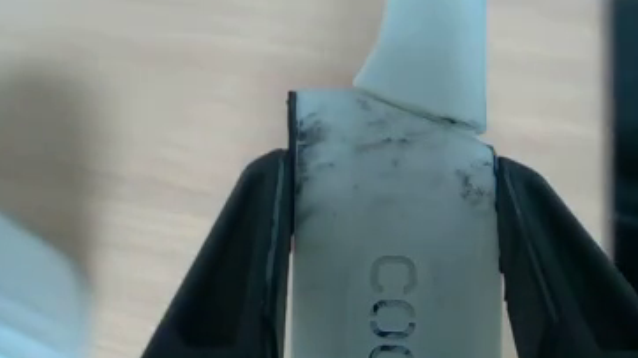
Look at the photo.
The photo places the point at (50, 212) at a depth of 46.8 cm.
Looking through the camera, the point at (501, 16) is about 54.2 cm away.
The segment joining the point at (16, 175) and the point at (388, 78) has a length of 44.2 cm.
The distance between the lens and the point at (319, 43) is 53.3 cm.
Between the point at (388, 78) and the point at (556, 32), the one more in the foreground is the point at (388, 78).
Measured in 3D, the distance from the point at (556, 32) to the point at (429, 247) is 47.7 cm.
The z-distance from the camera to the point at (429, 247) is 12.1 cm.
